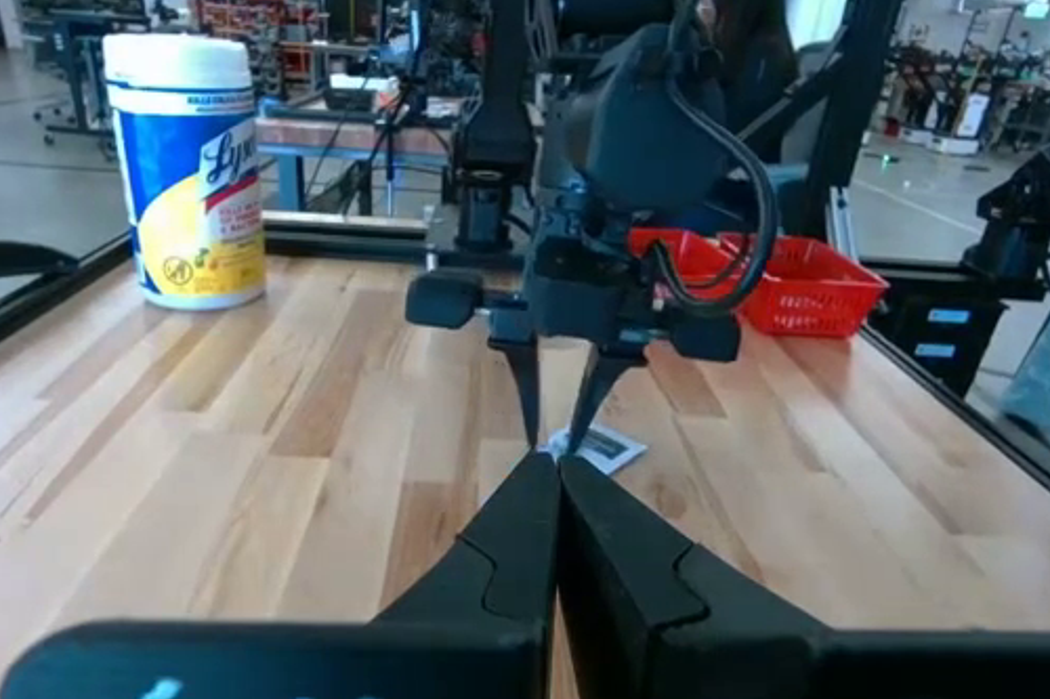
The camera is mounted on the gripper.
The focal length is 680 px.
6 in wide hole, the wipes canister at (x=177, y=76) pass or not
Yep.
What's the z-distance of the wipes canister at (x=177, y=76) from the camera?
50.1 cm.
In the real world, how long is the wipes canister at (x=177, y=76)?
20.8 cm.
